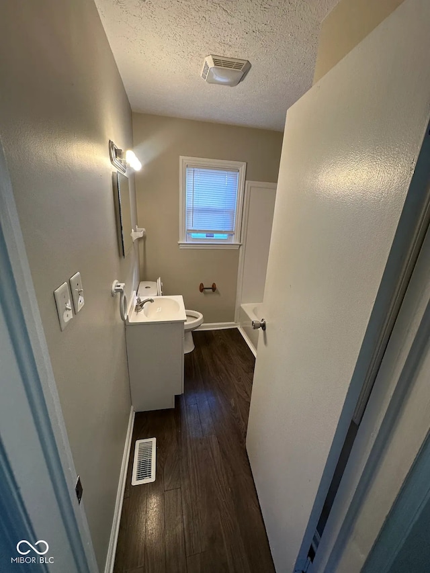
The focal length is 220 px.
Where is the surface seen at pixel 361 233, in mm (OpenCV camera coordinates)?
(379, -138, 576)

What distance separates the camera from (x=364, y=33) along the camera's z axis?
79cm

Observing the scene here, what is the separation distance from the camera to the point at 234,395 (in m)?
1.99

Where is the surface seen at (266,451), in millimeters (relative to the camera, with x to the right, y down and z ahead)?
(268, 861, 1157)

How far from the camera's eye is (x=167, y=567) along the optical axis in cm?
102

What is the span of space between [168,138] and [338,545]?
2991 mm

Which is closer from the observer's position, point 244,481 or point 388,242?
point 388,242

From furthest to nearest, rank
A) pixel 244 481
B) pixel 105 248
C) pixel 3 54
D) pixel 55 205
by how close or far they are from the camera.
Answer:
pixel 244 481
pixel 105 248
pixel 55 205
pixel 3 54

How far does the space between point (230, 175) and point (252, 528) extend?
9.61 ft

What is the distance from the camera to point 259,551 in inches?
42.8

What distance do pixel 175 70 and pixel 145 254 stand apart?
5.41ft

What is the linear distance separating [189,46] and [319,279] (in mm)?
1523

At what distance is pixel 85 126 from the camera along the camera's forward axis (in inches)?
33.4

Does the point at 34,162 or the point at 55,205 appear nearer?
the point at 34,162

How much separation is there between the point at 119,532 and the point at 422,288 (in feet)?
5.52

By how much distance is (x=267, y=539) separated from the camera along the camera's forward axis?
112cm

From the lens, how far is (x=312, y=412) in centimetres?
77

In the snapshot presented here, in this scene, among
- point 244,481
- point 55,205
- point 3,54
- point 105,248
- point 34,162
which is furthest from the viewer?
point 244,481

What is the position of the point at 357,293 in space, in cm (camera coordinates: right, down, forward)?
(37, 2, 58)

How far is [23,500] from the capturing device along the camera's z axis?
38cm

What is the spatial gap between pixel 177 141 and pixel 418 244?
250 cm

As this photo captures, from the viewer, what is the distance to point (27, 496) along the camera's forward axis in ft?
1.29

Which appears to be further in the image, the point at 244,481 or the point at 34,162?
the point at 244,481
